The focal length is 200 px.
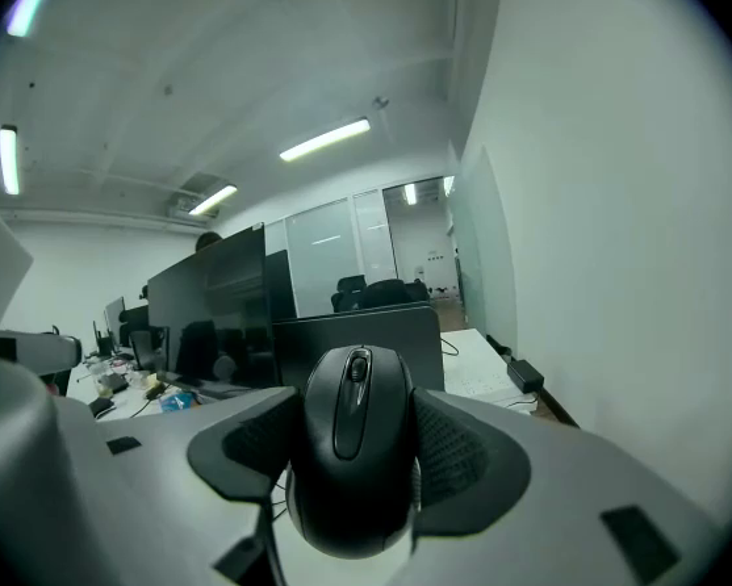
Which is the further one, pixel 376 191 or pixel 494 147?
pixel 376 191

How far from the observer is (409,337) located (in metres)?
0.410

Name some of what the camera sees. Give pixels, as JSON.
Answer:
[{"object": "black mouse", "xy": [355, 447]}]

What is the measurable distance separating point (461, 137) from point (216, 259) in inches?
162.55

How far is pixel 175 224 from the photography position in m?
3.421

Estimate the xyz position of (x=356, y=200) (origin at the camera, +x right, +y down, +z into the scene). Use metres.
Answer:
(-0.150, -1.632, 3.312)

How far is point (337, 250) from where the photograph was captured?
3.471m

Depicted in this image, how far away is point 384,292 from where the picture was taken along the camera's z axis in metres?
1.551

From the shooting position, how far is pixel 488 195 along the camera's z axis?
209.0cm

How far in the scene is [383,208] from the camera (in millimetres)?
3236

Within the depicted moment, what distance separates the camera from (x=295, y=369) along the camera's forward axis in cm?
46.6

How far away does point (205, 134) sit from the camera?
227.8 centimetres

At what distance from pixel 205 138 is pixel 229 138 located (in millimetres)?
457

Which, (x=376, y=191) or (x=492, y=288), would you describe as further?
(x=376, y=191)

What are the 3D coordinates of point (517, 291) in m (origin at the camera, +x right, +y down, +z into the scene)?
(1.614, -0.016, 1.867)

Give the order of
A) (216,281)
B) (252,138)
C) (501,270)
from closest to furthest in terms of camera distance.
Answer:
(216,281) < (501,270) < (252,138)

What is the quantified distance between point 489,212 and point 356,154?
99.94 inches

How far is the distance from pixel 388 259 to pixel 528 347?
233.0cm
